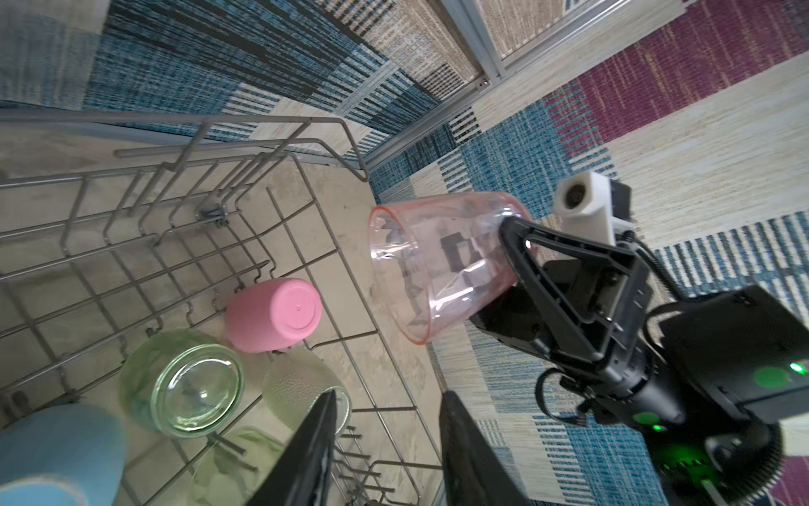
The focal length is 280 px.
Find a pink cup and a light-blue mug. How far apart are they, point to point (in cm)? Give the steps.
Pink cup: at (274, 311), depth ≈ 27.6 cm
Light-blue mug: at (63, 450), depth ≈ 15.6 cm
Offset across the image ≈ 8.1 cm
Depth offset = 27.6 - 15.6 = 12.0 cm
Distance = sqrt(offset across the image^2 + depth offset^2) = sqrt(8.1^2 + 12.0^2) = 14.5 cm
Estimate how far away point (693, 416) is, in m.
0.205
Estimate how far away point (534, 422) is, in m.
0.668
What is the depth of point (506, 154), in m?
0.627
